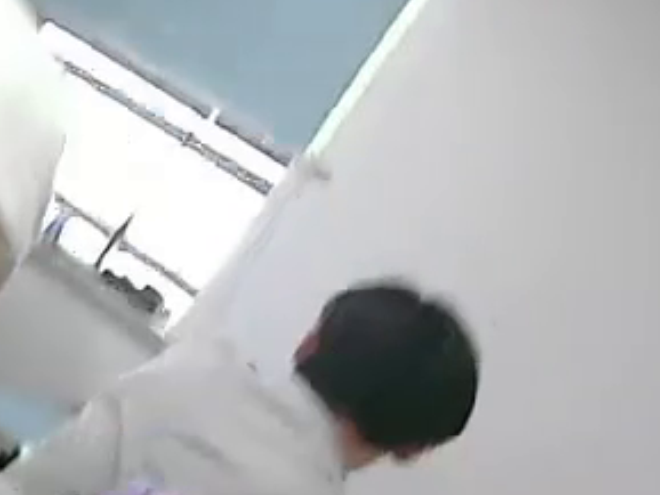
From where the picture was taken, the spot at pixel (546, 30) is about 216 centimetres away.
Straight-line distance, the spot at pixel (448, 156) to the spot at pixel (300, 306): 42 centimetres.
The camera depth at the spot at pixel (640, 224) is 204 centimetres.
